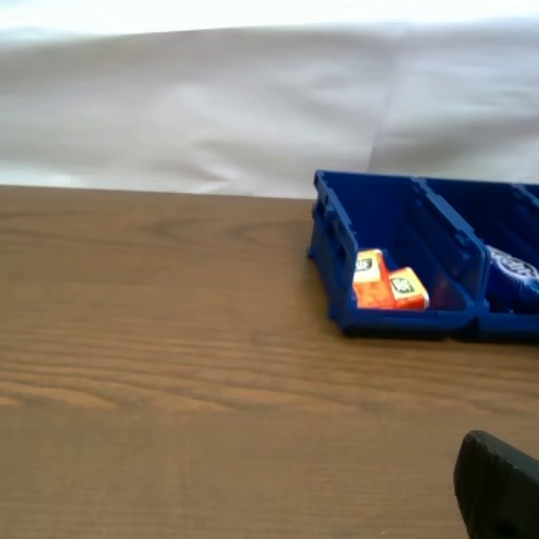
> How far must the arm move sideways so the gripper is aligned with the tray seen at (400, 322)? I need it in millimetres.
131 to the right
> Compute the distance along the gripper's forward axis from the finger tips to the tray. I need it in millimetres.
260
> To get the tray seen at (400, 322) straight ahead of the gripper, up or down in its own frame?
down
